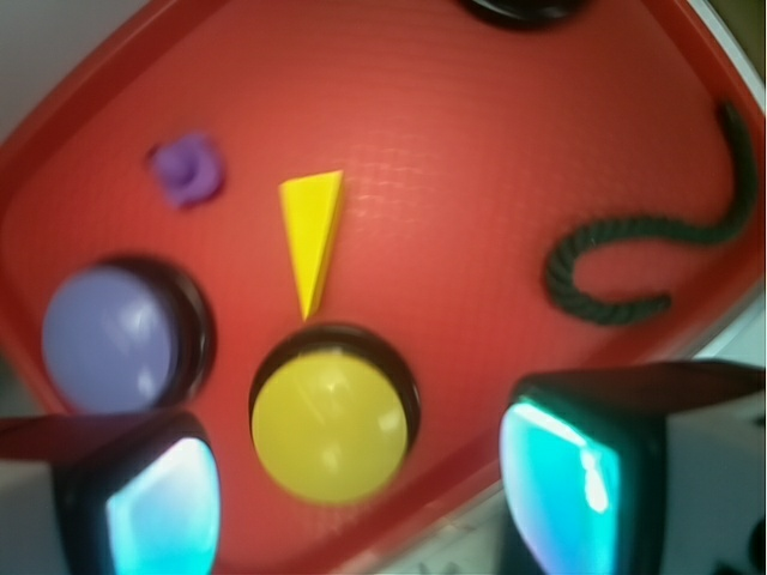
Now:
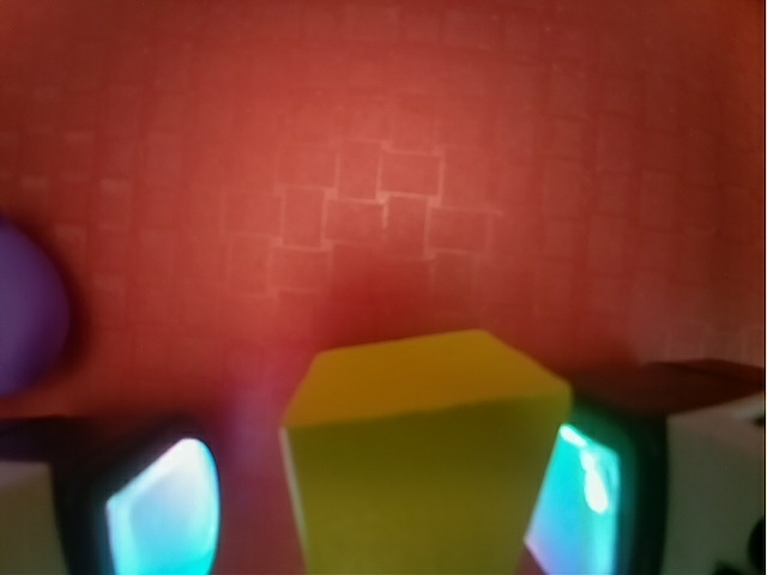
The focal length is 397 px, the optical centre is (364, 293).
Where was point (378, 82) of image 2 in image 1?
[323, 108]
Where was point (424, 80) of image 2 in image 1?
[337, 108]
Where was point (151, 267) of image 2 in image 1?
[248, 164]
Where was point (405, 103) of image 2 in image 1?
[331, 115]
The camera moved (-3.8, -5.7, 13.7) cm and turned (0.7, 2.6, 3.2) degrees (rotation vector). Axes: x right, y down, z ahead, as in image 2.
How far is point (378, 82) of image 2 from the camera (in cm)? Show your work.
Same point in image 1: (323, 108)
Lens distortion: small
With the camera's turn undone = (323, 108) rotated by (-0.7, -2.6, -3.2) degrees = (295, 116)
Parallax in x = 295 - 378 = -83 px
Pixels from centre = 295 - 364 = -69 px
Depth = (focal length * move right - pixels from centre * move ahead) / parallax = (397 * (-3.8) - (-69) * 13.7) / (-83) = (-1508.6 - (-945.3)) / (-83) = -563.3 / (-83) = 6.8 cm
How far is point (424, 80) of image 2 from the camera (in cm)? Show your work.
Same point in image 1: (337, 108)
Lens distortion: small
With the camera's turn undone = (337, 108) rotated by (-0.7, -2.6, -3.2) degrees = (309, 115)
Parallax in x = 309 - 424 = -115 px
Pixels from centre = 309 - 364 = -55 px
Depth = (focal length * move right - pixels from centre * move ahead) / parallax = (397 * (-3.8) - (-55) * 13.7) / (-115) = (-1508.6 - (-753.5)) / (-115) = -755.1 / (-115) = 6.6 cm
